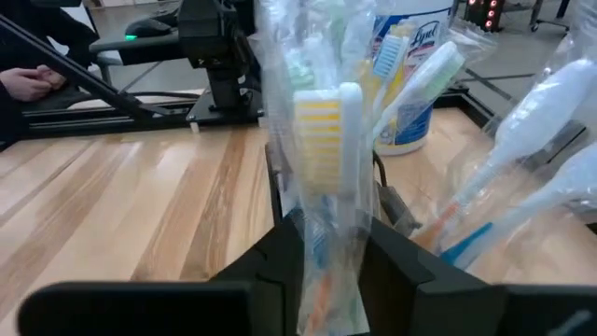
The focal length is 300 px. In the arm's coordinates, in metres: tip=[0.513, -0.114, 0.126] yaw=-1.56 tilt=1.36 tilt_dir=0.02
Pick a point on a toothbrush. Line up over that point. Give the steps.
Toothbrush: at (571, 186)
Where the gripper would land: (327, 220)
Gap right in the picture: about 0.070 m
Gap up in the picture: about -0.013 m (measured in the arm's xy plane; from this camera angle, the point appears above the landing spot)
Picture right, in the arm's axes = (cos(yaw), sin(yaw)) = (cos(-1.56), sin(-1.56)) = (0.011, -1.000)
Picture up, in the arm's axes = (-sin(yaw), cos(yaw)) = (1.000, 0.011)
Move = gap right * picture right + gap up * picture up = 0.070 * (0.011, -1.000) + (-0.013) * (1.000, 0.011) = (-0.012, -0.070) m
Goal = tip + move = (0.513, -0.114) + (-0.012, -0.070) = (0.501, -0.184) m
Distance to move = sqrt((-0.012)^2 + (-0.070)^2) = 0.071 m
Lined up to begin with (within 0.02 m)? 0.071 >= 0.02, so no
